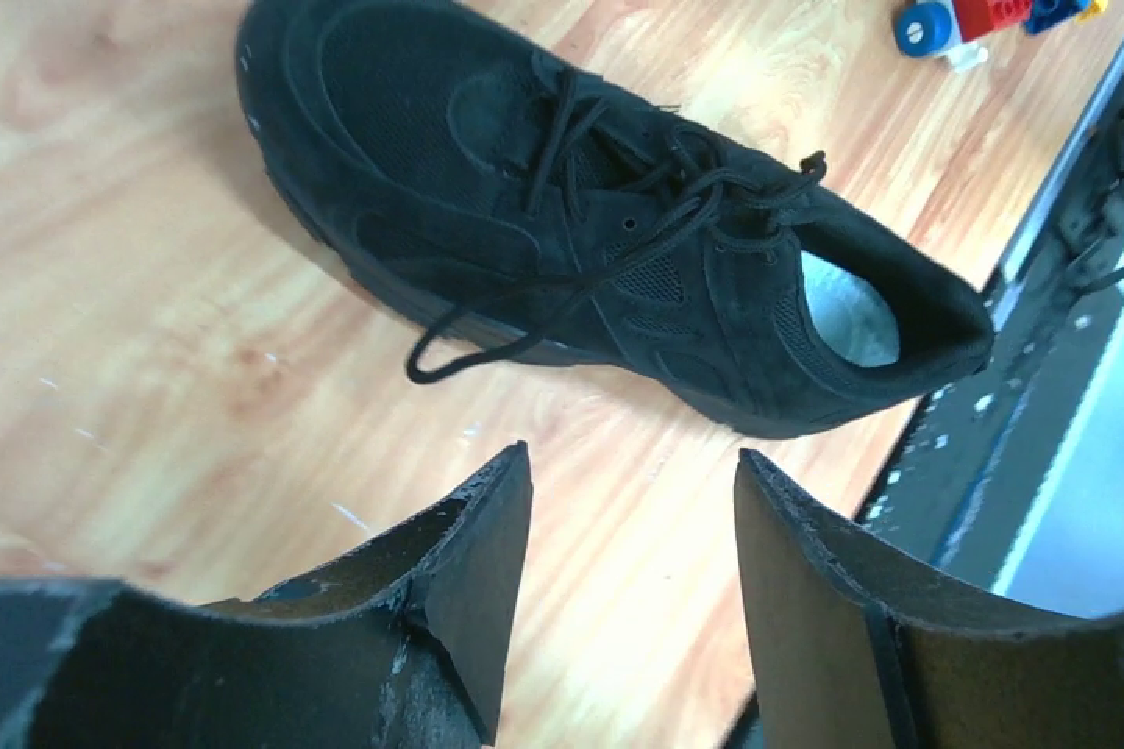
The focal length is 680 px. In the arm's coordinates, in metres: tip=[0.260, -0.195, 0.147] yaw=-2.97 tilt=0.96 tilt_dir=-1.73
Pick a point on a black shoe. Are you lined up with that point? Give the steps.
Black shoe: at (554, 222)
Spot straight below the gripper: (483, 420)
Error right in the image: about 0.005 m
Error up in the image: about 0.067 m
Image right, in the arm's axes = (cos(yaw), sin(yaw)) = (cos(-2.97), sin(-2.97)) = (-0.985, -0.171)
Image up, in the arm's axes = (-sin(yaw), cos(yaw)) = (0.171, -0.985)
Move = error right * image right + error up * image up = 0.005 * (-0.985, -0.171) + 0.067 * (0.171, -0.985) = (0.007, -0.067) m
Target = tip + move = (0.260, -0.195) + (0.007, -0.067) = (0.267, -0.262) m
Length of the move = sqrt(0.007^2 + (-0.067)^2) = 0.067 m
Lined up (within 0.02 m)? 0.067 >= 0.02, so no
